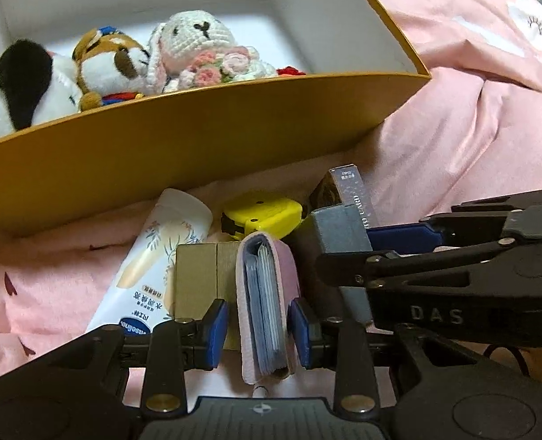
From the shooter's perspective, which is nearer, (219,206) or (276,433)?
(276,433)

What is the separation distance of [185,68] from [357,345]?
199mm

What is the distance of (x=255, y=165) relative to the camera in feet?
0.804

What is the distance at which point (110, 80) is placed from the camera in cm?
18.3

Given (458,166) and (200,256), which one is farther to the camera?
(458,166)

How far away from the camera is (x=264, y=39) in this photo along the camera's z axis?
1.019 feet

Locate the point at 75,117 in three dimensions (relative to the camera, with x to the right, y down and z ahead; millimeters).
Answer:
(-76, -41, 109)

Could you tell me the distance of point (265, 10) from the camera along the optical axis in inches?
12.78

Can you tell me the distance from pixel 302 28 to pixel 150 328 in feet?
1.022

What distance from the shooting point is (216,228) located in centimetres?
23.8

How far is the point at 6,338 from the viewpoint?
13.2 centimetres

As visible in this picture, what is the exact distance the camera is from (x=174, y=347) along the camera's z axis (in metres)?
0.083

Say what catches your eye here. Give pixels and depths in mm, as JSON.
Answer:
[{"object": "pink card holder", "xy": [266, 299], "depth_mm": 138}, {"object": "yellow tape measure", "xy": [264, 214], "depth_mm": 234}, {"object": "open orange box", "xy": [172, 145], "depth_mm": 166}, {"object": "brown cardboard box", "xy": [202, 273], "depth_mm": 175}, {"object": "white lotion tube", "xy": [153, 259], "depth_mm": 192}]

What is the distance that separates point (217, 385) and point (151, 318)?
0.190ft

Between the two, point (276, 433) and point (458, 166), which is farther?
point (458, 166)

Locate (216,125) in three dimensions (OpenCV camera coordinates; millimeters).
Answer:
(-28, -49, 166)

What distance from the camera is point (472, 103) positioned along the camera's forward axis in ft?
0.812

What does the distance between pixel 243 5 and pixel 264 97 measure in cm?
24.3
